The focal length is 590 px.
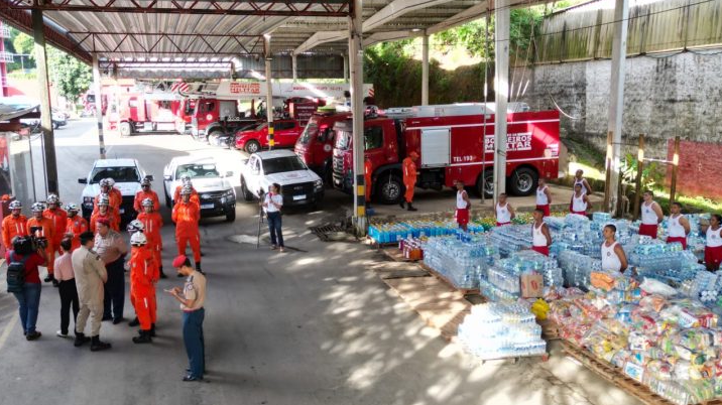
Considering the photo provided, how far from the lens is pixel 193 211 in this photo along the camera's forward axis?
1117 cm

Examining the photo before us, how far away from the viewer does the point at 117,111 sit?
42.4 meters

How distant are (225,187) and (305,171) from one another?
8.93 feet

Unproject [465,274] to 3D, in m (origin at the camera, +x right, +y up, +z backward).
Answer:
(1.78, -1.24, -10.14)

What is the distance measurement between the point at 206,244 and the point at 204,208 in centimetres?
191

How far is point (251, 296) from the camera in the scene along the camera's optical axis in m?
10.3

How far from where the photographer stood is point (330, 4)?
15171 millimetres

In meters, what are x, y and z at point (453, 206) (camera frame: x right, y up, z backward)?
(2.72, -0.10, -17.49)

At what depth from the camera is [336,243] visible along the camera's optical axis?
552 inches

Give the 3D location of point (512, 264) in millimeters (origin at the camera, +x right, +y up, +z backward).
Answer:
(2452, -1005, -9611)

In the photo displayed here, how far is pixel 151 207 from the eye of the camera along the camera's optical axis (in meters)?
10.3

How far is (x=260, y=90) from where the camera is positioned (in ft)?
104

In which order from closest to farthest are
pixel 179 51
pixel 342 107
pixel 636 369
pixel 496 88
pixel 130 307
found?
pixel 636 369 → pixel 130 307 → pixel 496 88 → pixel 179 51 → pixel 342 107

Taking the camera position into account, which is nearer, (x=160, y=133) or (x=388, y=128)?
(x=388, y=128)

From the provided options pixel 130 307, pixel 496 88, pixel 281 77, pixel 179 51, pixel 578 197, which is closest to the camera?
pixel 130 307

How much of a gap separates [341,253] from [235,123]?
78.4ft

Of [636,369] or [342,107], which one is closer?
[636,369]

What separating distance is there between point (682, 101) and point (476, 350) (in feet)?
49.5

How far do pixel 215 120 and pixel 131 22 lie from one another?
17837 millimetres

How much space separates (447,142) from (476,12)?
6.88 m

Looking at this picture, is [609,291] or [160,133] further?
[160,133]

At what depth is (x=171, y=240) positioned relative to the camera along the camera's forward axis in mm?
14307

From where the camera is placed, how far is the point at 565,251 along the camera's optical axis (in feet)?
33.4
